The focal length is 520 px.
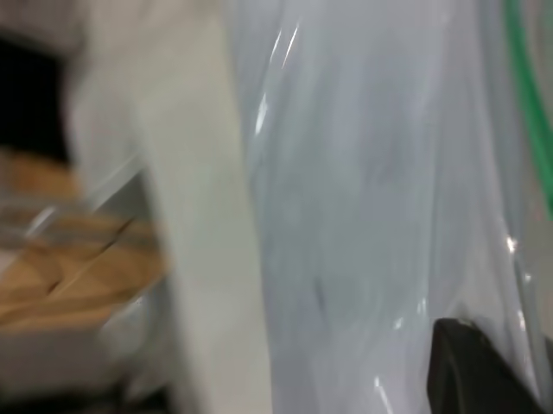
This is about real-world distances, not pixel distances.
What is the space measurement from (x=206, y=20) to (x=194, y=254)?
15.7 cm

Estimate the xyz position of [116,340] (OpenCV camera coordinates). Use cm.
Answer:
(-23.8, 19.7, 80.8)

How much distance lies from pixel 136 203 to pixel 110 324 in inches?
8.72

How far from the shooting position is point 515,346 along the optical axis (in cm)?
10.8

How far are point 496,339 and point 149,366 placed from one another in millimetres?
711

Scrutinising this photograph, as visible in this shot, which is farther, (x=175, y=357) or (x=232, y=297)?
(x=175, y=357)

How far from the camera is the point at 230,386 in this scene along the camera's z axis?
0.32 m

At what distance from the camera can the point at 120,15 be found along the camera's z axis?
0.42 m

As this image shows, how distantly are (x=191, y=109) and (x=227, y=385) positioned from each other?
184mm

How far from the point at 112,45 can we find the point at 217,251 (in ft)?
0.67

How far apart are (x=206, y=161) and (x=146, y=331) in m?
0.49

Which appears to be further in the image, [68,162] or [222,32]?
[68,162]

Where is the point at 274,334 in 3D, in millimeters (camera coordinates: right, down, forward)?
(1, 70, 301)

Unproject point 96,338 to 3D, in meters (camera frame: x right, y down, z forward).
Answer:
(-0.267, 0.194, 0.806)

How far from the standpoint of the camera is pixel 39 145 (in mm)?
969

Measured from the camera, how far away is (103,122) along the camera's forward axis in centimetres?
89.8

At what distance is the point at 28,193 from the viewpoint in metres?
0.86

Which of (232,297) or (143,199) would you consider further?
(143,199)

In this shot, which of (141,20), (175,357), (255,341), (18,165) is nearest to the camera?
(255,341)

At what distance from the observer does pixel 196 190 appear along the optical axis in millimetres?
354

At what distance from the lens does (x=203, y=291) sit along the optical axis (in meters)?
0.34

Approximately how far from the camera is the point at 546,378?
9.8cm

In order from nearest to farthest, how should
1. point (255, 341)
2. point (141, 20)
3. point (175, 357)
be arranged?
point (255, 341), point (141, 20), point (175, 357)
